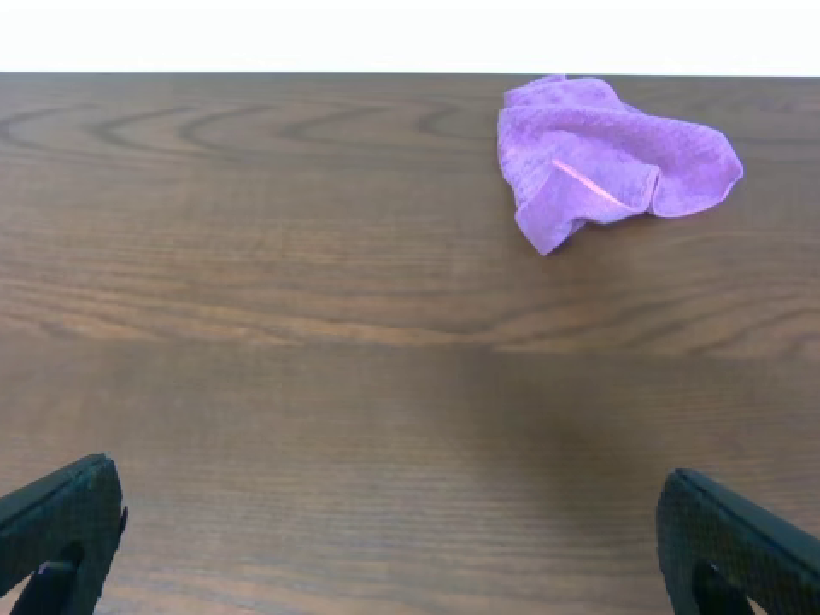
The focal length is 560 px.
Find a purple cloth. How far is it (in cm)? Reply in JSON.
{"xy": [605, 163], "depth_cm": 47.1}
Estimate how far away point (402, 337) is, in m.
0.415
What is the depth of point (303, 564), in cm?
32.8
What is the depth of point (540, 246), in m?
0.451
